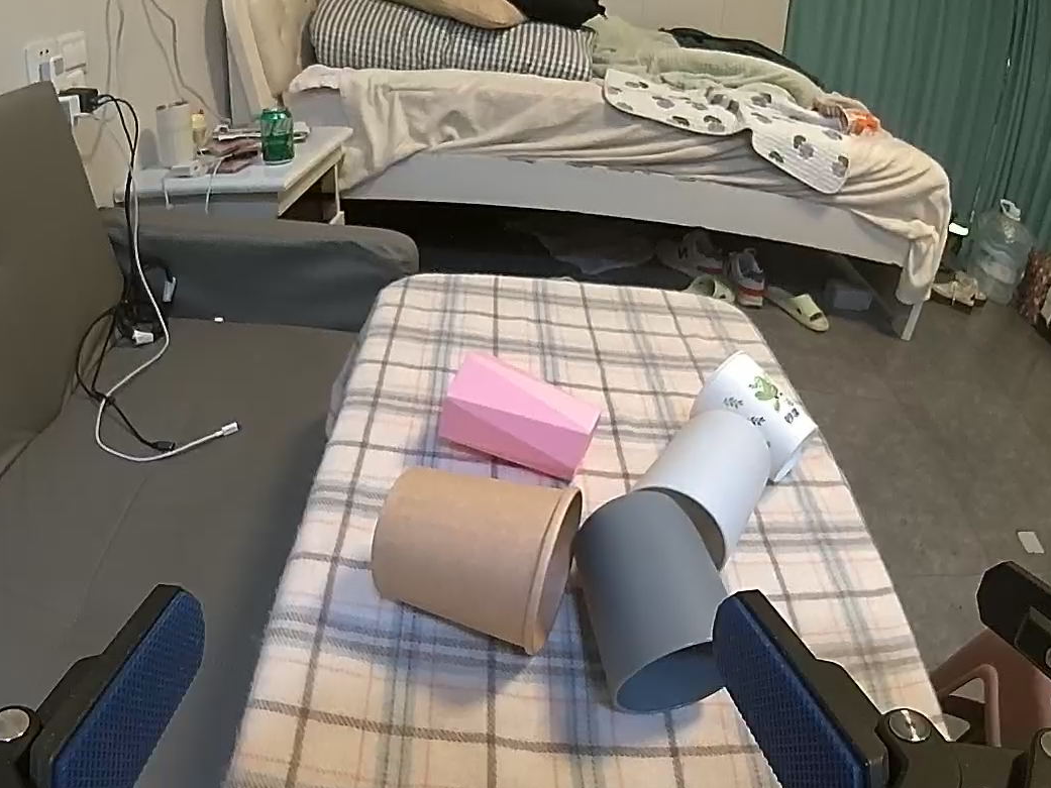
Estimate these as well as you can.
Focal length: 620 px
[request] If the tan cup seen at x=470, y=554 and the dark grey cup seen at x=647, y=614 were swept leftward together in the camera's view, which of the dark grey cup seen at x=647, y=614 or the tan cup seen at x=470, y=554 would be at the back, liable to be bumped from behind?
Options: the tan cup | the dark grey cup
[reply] the dark grey cup
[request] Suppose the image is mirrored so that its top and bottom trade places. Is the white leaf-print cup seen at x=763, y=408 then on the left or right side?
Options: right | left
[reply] right
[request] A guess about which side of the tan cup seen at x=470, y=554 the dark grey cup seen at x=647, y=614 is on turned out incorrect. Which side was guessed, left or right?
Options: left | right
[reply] left
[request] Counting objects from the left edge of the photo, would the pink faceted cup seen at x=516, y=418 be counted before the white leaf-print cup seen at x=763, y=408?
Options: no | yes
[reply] yes
